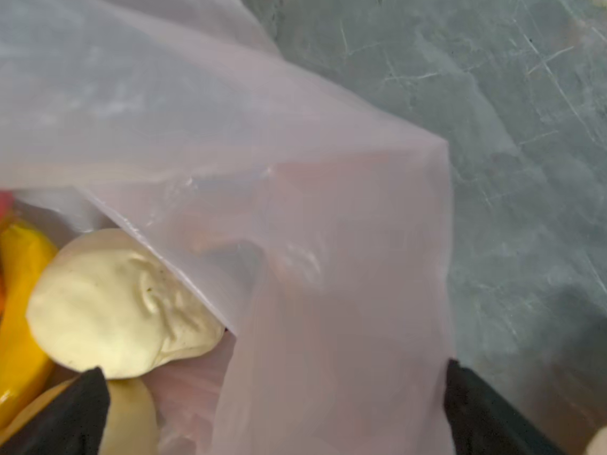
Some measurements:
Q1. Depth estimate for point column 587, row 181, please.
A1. 33.6 cm

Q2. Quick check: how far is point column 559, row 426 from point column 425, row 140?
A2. 23.3 cm

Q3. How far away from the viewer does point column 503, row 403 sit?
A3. 8.4 cm

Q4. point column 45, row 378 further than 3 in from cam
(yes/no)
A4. yes

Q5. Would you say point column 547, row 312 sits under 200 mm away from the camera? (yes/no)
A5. no

